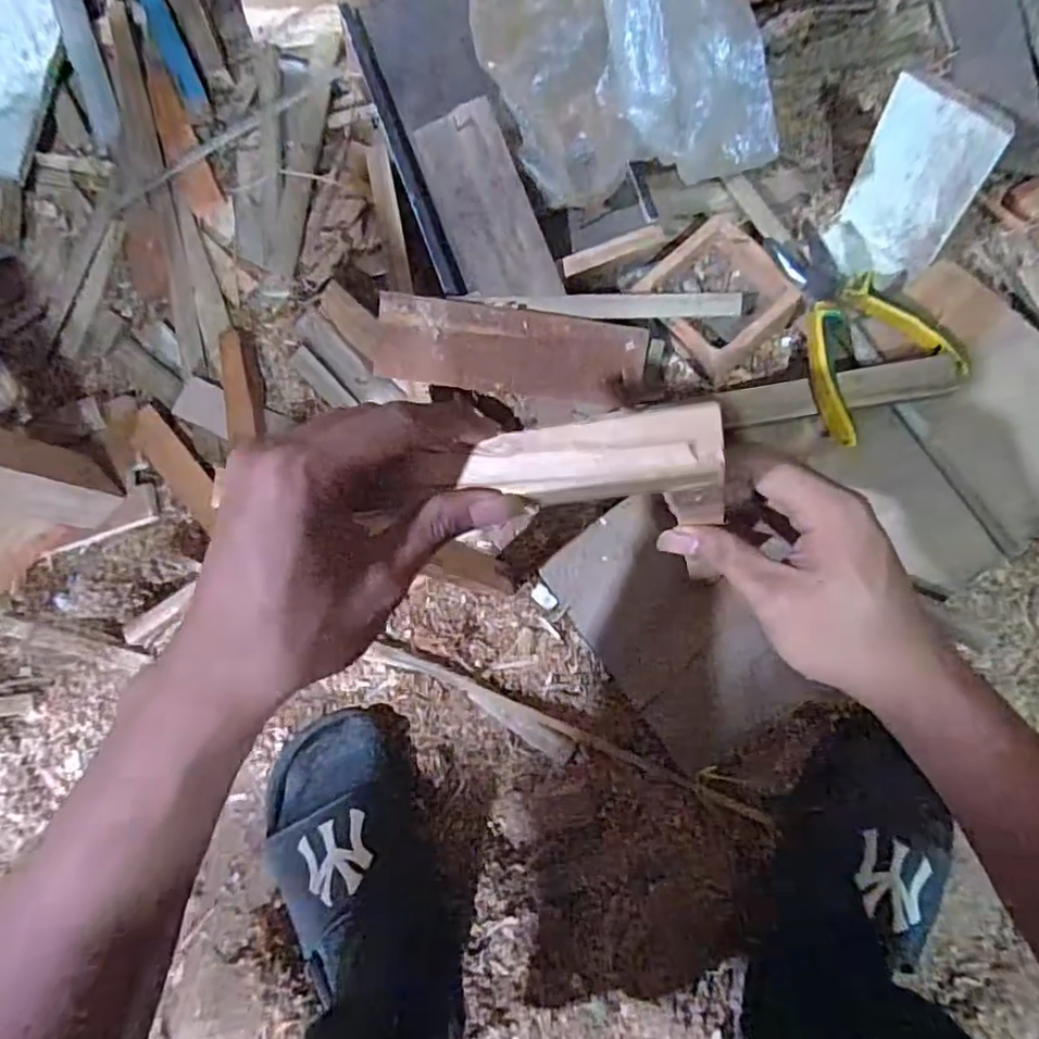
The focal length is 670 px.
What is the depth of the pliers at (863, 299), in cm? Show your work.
Opposite edges: (763, 240), (967, 375)
Real size across the line of sight ≈ 17.7 cm
Size in pixels = √((967 - 763)² + (375 - 240)²) = 245 px
Depth = focal length · real size / size in pixels = 670 · 17.7 / 245 = 48.4 cm
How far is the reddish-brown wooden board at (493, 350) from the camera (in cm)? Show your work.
Opposite edges: (374, 334), (645, 369)
Real size across the line of sight ≈ 20.4 cm
Size in pixels = √((645 - 374)² + (369 - 334)²) = 273 px
Depth = focal length · real size / size in pixels = 670 · 20.4 / 273 = 50.1 cm
